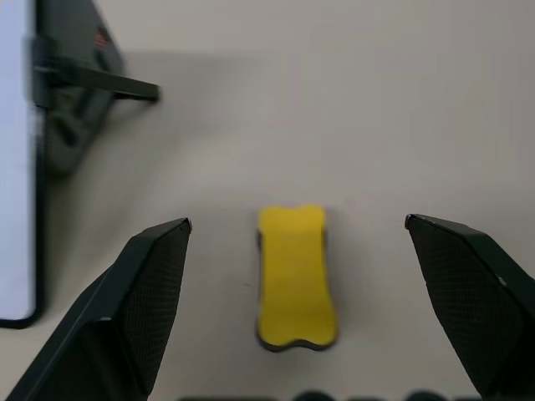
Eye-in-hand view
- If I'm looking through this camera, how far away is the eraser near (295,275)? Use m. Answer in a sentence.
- The eraser near (295,275) appears at a camera distance of 0.152 m.
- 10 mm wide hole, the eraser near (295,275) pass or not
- No.
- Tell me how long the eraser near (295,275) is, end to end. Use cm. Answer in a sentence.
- Lengthwise, the eraser near (295,275) comes in at around 6.4 cm.
